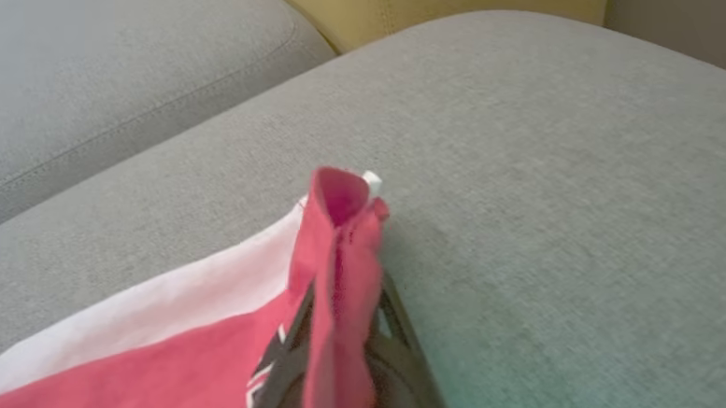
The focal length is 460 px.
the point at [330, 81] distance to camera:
313 mm
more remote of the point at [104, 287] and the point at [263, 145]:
the point at [263, 145]
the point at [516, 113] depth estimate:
237 mm
